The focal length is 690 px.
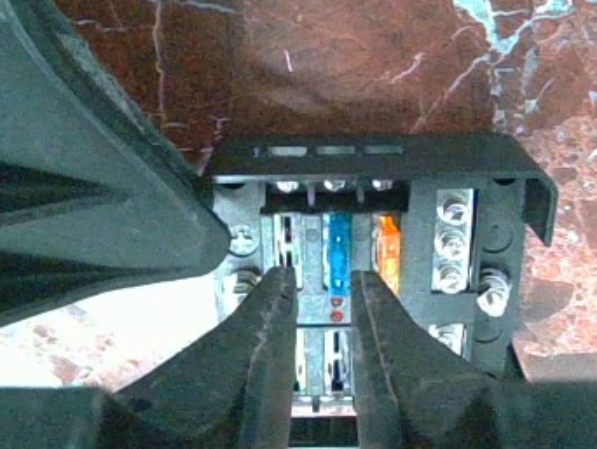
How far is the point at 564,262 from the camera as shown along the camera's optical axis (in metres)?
0.20

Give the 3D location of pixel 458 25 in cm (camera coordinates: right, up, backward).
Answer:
(4.2, 5.2, -17.5)

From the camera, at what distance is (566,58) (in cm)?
17.7

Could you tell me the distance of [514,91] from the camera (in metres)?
0.18

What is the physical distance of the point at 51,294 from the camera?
0.472 ft

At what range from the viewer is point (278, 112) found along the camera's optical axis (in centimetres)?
18.7

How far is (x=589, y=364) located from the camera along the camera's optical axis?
0.22m

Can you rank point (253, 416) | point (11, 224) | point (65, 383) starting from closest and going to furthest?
point (253, 416), point (11, 224), point (65, 383)

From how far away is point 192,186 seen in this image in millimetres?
165

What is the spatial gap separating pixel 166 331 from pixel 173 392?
0.462 feet

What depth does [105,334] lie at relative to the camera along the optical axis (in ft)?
0.72

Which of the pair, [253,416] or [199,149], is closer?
[253,416]

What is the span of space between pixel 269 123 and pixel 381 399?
0.396ft

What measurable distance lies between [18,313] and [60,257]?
0.01m

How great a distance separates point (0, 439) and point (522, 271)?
191 millimetres

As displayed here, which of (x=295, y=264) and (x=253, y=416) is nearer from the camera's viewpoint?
(x=253, y=416)

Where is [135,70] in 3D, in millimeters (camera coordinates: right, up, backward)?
(-43, 41, -183)

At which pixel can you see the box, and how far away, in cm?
[367,154], 16.9 cm
